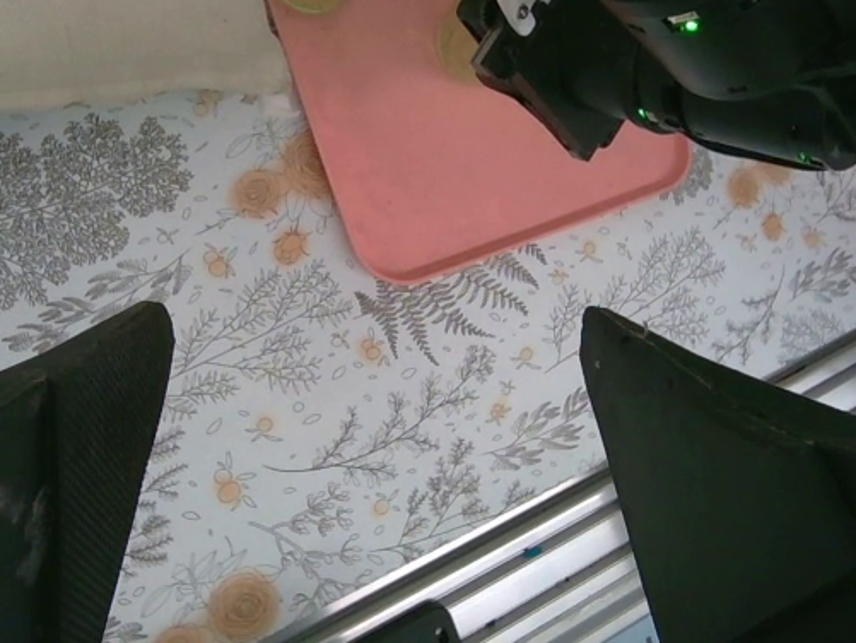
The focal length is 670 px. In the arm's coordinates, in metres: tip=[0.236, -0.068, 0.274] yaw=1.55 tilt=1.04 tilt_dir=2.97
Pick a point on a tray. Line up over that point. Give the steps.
Tray: pixel (448, 176)
Going straight down, the gripper lands at: (267, 329)
Gap right in the image ≈ 0.117 m
Gap up in the image ≈ 0.101 m
Image right, in the arm's axes = (cos(yaw), sin(yaw)) = (cos(1.55), sin(1.55)) = (0.021, 1.000)
Image up, in the arm's axes = (-sin(yaw), cos(yaw)) = (-1.000, 0.021)
Move = gap right × image right + gap up × image up = 0.117 × (0.021, 1.000) + 0.101 × (-1.000, 0.021) = (-0.099, 0.119) m
New position = tip + move = (0.236, -0.068) + (-0.099, 0.119) = (0.137, 0.051) m
Distance to move = √((-0.099)² + 0.119²) = 0.155 m
Lined up already (within 0.02 m)? 0.155 ≥ 0.02, so no
